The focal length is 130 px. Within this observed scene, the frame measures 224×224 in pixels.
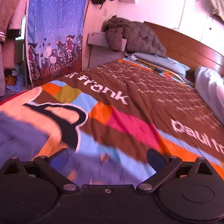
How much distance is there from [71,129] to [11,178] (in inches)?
8.88

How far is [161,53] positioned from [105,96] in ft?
4.14

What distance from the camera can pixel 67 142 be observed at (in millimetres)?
237

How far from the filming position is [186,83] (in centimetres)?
109.2

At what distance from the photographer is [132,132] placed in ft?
1.06

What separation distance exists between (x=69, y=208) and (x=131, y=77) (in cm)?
71.3

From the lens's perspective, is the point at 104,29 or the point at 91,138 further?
the point at 104,29

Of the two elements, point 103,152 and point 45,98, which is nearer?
point 103,152

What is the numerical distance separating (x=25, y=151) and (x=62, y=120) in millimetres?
125

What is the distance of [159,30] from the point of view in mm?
1374

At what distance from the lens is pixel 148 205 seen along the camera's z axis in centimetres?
4.3

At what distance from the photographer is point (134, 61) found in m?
1.23

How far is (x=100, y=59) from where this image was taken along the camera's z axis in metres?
1.39

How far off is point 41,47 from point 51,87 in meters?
0.55

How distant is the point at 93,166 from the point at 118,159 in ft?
0.19

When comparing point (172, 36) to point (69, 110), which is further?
point (172, 36)

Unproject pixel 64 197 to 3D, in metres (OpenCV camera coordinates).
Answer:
(-0.021, 0.038, 0.046)

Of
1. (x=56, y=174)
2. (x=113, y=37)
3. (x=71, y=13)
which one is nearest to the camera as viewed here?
(x=56, y=174)

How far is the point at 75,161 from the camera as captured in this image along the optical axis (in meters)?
0.20

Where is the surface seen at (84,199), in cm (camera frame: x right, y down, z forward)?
(-1.2, 3.8, 4.6)

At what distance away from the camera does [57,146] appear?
0.673 ft

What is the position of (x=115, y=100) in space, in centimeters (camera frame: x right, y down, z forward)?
(1.3, -3.9, 44.1)

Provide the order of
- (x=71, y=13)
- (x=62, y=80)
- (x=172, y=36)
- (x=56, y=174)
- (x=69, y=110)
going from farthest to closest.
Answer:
(x=172, y=36) > (x=71, y=13) > (x=62, y=80) > (x=69, y=110) > (x=56, y=174)
